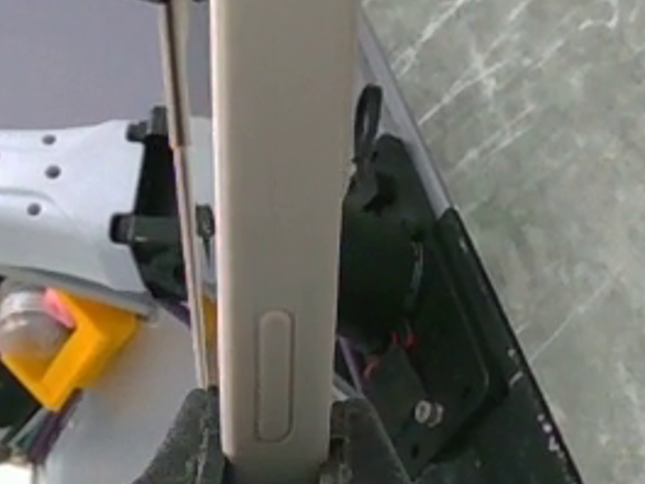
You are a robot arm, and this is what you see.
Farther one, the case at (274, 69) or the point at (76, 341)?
Looking at the case at (274, 69) and the point at (76, 341), the one further back is the point at (76, 341).
